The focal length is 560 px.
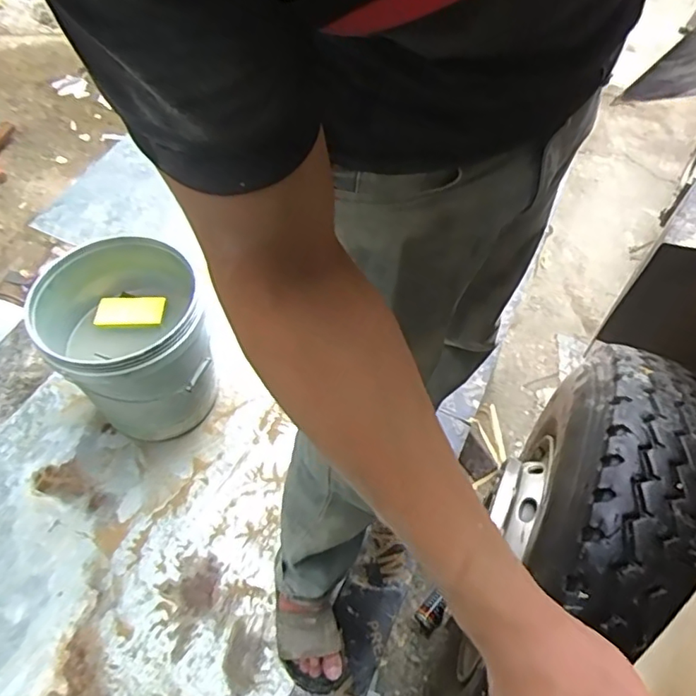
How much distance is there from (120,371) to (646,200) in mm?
2496

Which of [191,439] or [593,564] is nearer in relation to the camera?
[593,564]

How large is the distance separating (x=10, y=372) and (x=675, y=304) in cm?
157.7

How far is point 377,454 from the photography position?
0.296m

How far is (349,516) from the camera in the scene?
0.716 m

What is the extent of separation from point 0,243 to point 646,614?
2491 mm

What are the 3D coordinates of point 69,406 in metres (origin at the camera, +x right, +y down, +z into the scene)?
(-0.604, 0.126, 1.222)

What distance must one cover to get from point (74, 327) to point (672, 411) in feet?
3.616

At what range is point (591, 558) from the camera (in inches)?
32.50

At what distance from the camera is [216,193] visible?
0.247 m

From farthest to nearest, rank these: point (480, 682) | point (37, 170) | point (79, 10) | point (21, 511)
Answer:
point (37, 170) > point (21, 511) > point (480, 682) > point (79, 10)

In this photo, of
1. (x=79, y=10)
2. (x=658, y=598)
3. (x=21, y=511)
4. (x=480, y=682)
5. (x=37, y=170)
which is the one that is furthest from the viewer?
(x=37, y=170)

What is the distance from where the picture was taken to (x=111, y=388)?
37.42 inches

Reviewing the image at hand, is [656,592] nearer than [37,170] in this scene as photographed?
Yes

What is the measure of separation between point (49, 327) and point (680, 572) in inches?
43.67

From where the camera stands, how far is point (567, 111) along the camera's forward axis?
0.474 metres

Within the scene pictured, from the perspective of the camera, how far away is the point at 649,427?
92.2 centimetres

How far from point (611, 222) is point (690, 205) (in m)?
1.584

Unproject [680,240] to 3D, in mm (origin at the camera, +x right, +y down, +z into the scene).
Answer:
(619, -200, 1049)

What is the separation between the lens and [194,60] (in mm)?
199

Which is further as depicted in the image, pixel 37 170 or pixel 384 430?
pixel 37 170

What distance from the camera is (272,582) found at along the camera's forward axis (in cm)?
103.0

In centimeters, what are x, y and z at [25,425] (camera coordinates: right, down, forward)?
(-67.7, 16.2, 118.5)
